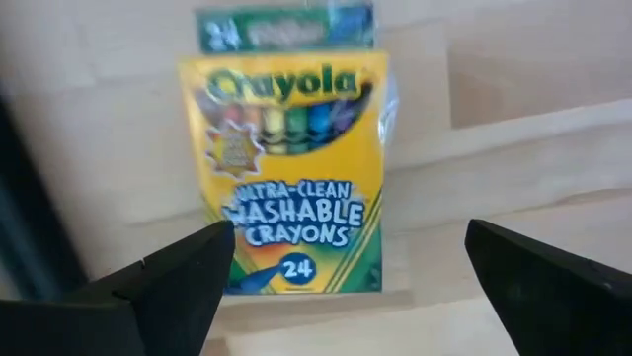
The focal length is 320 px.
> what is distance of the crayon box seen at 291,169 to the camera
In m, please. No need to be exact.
0.12
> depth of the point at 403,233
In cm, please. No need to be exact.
16
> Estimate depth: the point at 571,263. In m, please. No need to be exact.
0.07
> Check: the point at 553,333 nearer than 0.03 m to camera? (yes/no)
no
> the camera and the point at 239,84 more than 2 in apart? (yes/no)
yes
